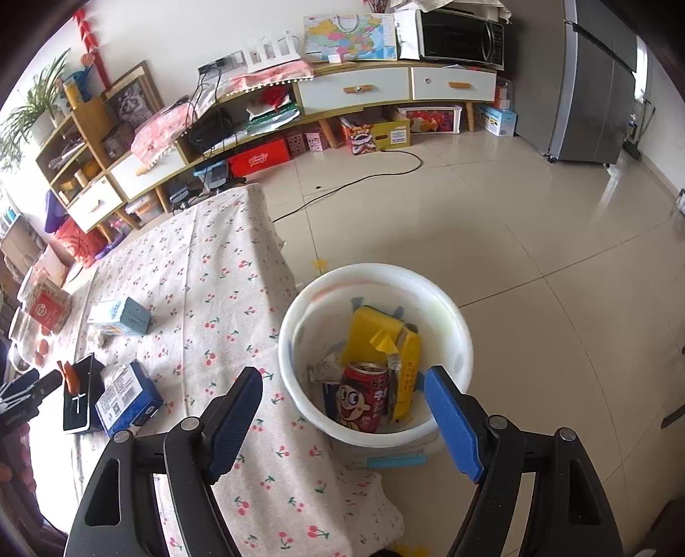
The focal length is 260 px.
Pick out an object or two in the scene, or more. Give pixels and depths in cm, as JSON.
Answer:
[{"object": "red can", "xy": [364, 403], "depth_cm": 28.8}, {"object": "white bin", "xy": [377, 274], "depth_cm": 28.8}]

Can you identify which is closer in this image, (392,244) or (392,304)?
(392,304)

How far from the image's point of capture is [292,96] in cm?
83.9

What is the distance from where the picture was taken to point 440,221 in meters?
0.733

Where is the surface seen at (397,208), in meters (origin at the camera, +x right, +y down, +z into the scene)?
(0.170, -0.295, 0.788)

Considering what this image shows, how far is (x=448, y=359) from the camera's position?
268 mm

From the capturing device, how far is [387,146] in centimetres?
99.0

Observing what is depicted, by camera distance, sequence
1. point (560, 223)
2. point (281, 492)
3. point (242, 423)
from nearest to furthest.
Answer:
point (242, 423), point (281, 492), point (560, 223)

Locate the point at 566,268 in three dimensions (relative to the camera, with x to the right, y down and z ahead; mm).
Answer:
(667, -99, 579)

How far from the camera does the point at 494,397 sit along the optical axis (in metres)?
0.457

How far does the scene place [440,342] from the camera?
11.29 inches

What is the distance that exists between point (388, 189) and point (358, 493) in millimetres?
867

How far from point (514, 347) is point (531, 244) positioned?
36.2cm

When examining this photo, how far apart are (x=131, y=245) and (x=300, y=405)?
1.597 feet

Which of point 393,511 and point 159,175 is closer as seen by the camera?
point 393,511

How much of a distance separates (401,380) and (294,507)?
0.596 feet

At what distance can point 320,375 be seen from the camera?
352 mm

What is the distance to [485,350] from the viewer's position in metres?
0.512
